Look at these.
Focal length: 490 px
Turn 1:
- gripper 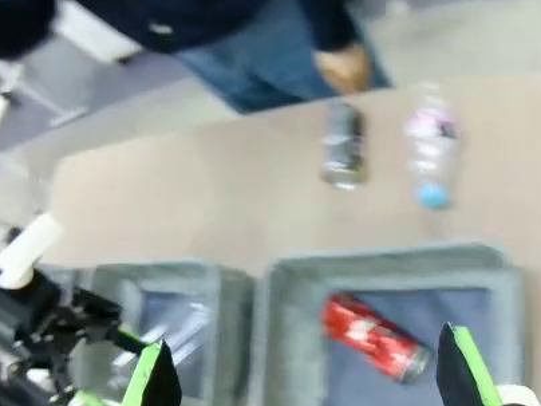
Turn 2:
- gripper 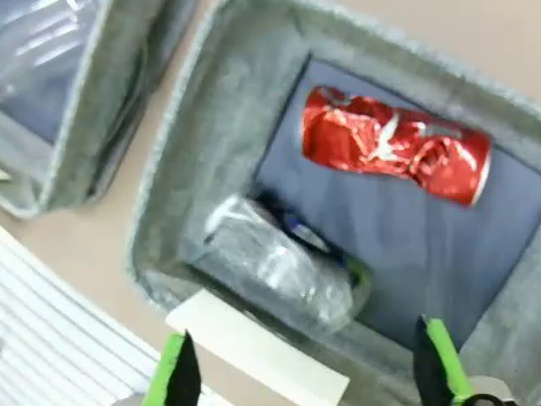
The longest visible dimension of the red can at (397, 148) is 118 mm.
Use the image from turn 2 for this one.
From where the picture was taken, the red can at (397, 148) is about 286 mm away.
